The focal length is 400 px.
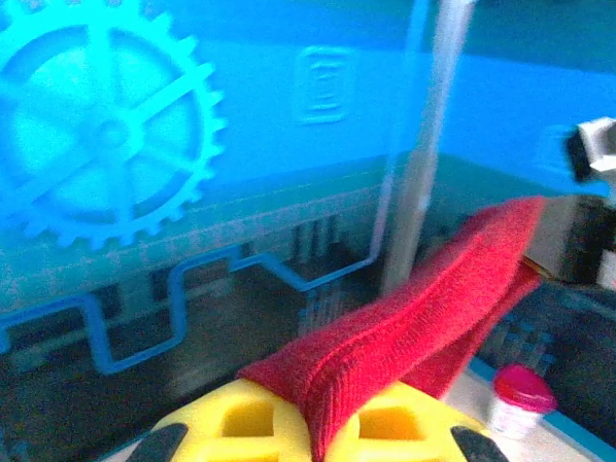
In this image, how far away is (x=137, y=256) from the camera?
541mm

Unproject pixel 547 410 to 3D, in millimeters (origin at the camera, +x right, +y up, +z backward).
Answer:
(394, -295, -645)

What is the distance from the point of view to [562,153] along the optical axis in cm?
66.1

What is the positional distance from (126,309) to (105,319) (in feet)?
0.094

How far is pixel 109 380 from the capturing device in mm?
586

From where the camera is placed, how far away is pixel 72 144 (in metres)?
0.438

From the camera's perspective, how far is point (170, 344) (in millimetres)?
635

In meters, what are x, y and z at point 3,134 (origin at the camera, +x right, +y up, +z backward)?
(-0.300, 0.095, -0.395)

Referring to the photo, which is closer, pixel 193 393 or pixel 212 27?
pixel 212 27

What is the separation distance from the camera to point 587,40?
600 mm

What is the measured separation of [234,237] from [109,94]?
0.273m

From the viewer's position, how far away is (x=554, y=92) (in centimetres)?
64.8

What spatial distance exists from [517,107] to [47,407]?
868 millimetres

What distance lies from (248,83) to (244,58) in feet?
0.109

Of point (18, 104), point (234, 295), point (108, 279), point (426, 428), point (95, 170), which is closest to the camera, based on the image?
point (426, 428)

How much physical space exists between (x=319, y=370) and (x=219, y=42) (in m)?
0.507

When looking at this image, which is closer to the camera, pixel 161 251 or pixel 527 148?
pixel 161 251

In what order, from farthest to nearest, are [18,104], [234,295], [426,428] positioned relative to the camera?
1. [234,295]
2. [18,104]
3. [426,428]

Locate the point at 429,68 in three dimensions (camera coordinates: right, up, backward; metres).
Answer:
(0.236, 0.317, -0.779)

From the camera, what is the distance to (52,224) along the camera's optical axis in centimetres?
45.6

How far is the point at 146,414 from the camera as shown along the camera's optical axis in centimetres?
65.6

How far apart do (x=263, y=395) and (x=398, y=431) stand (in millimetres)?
25
